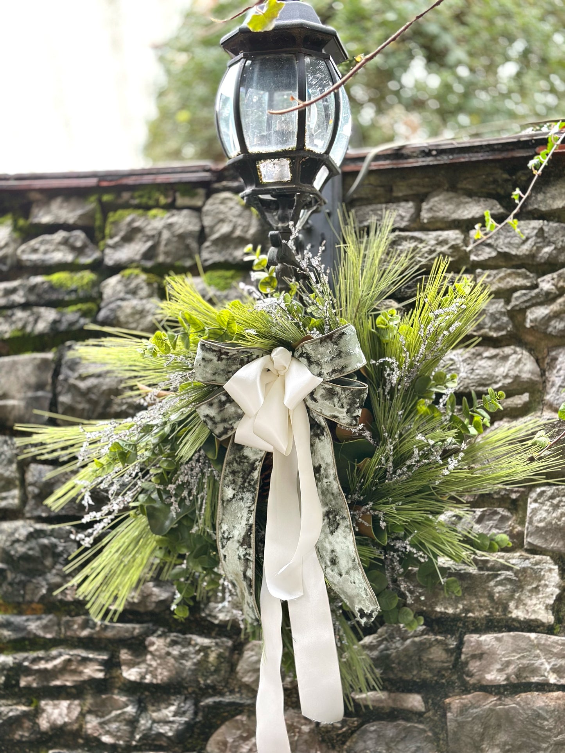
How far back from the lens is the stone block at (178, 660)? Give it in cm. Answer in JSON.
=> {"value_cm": 180.9}
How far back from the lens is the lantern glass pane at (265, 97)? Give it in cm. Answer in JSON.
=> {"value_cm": 147.0}
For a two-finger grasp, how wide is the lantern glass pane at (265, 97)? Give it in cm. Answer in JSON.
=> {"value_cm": 8.3}
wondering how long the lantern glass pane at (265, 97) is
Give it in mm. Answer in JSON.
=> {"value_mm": 152}
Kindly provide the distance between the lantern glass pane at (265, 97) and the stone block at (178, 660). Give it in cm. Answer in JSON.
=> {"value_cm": 107.7}
